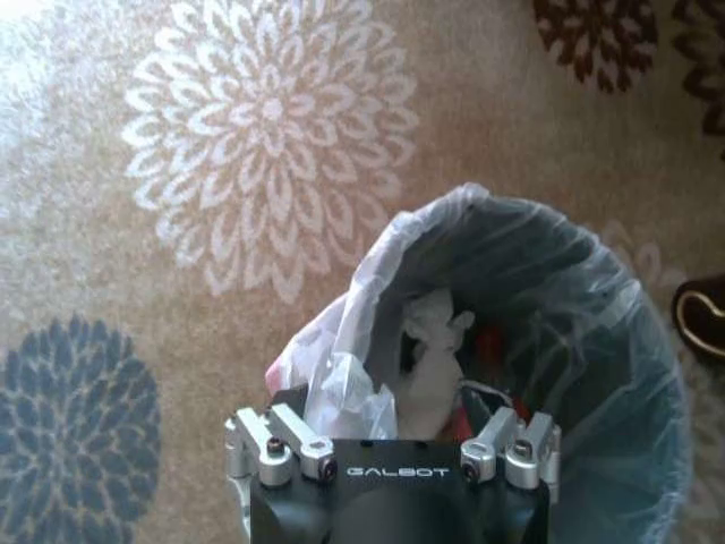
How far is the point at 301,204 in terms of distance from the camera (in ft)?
1.991

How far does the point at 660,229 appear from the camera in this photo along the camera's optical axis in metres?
0.601

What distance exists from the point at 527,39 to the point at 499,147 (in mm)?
189

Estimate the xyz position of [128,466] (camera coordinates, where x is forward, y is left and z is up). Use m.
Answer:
(0.521, 0.340, -0.205)

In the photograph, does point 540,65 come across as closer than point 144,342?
No

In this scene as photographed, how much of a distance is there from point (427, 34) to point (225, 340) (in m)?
0.544

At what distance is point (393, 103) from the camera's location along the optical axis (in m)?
0.657

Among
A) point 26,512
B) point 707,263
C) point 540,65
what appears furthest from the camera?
point 540,65

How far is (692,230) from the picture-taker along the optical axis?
598 millimetres

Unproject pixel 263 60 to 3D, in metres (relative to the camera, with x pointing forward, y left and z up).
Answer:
(0.664, 0.188, 0.290)

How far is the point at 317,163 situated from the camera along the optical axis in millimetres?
623

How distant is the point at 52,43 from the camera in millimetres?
663

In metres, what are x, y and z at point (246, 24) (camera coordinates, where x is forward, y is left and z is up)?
(0.680, 0.224, 0.347)

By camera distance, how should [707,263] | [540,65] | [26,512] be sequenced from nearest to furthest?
[26,512], [707,263], [540,65]

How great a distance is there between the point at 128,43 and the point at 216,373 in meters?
0.487

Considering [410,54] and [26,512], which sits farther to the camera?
[410,54]

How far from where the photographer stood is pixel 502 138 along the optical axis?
0.646 meters

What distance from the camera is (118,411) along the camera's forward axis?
53.5 cm

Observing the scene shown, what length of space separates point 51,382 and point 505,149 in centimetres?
77.0

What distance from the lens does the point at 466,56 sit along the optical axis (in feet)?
2.241

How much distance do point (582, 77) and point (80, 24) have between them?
36.22 inches

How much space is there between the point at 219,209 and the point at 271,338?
18.5cm

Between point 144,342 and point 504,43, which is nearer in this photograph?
point 144,342
